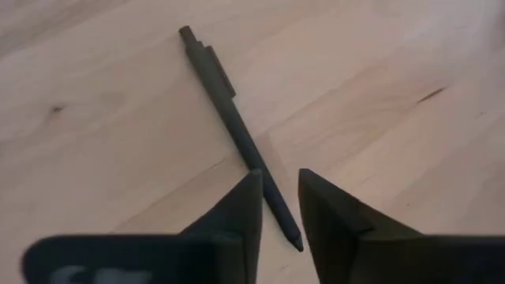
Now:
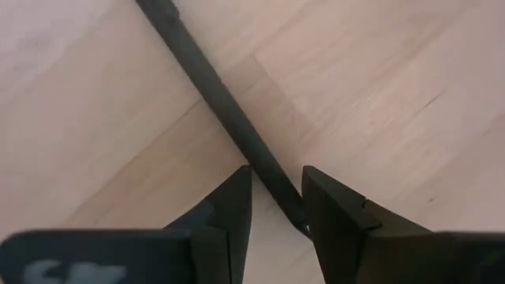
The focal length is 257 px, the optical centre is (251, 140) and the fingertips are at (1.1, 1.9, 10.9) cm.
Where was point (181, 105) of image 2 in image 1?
[213, 158]
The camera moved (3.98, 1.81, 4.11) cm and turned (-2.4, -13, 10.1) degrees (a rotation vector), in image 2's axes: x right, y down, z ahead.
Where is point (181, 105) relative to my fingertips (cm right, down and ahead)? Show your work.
In image 1: (213, 158)
Lens distortion: small
Corrected for the turn = (213, 158) rotated by (2.4, 13, -10.1) degrees = (274, 148)
Shift in x = 274 - 181 = 93 px
Pixels from centre = 274 - 251 = 23 px
Depth = (focal length * move right - pixels from centre * move ahead) / shift = (257 * 3.98 - 23 * 4.11) / 93 = (1022.86 - 94.53) / 93 = 928.33 / 93 = 10.0 cm
Right of the camera = (x - centre x) * depth / focal length = (181 - 251) * 10.0 / 257 = -2.7 cm
Down from the camera = (y - centre y) * depth / focal length = (105 - 140) * 10.0 / 257 = -1.4 cm
Offset = (right, down, depth) - fingertips = (-2.7, -1.4, 10.0) - (1.1, 1.9, 10.9) = (-3.8, -3.3, -0.9) cm
Between the fingers? no
